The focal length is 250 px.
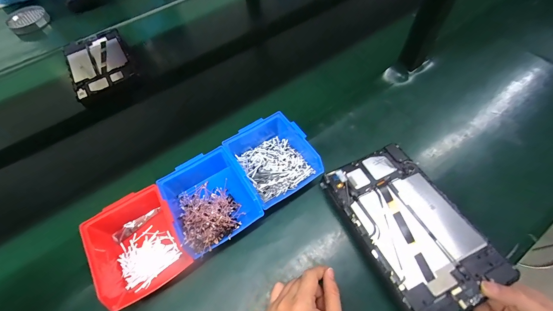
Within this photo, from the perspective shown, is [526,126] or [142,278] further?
[526,126]

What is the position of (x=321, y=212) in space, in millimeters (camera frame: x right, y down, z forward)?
(79, 101, 437)

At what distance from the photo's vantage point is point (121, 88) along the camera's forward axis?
585mm

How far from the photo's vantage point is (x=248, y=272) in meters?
0.383

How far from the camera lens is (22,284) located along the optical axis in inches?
15.83

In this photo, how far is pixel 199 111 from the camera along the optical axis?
0.626 metres

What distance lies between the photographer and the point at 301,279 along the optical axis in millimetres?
323

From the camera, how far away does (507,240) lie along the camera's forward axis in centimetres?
39.1

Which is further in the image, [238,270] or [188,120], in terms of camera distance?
[188,120]

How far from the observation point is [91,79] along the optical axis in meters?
0.593

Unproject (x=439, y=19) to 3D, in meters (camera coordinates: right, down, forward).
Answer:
(0.504, -0.421, 0.774)

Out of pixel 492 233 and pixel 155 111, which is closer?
pixel 492 233

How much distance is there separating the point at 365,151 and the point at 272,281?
0.298m

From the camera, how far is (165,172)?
25.16 inches

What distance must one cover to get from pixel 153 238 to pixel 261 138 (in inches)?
10.08

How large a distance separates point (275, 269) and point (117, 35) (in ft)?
2.413

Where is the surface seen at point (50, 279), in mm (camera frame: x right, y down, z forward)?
(-381, 210, 410)

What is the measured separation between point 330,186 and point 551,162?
1.343ft

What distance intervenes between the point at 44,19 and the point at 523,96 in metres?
1.282

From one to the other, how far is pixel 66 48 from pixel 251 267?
746 mm

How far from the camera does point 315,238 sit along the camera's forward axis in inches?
15.76

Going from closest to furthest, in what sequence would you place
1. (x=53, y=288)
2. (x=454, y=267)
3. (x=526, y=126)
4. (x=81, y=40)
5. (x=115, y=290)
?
(x=454, y=267), (x=115, y=290), (x=53, y=288), (x=526, y=126), (x=81, y=40)

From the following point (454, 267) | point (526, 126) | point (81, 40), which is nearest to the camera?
point (454, 267)
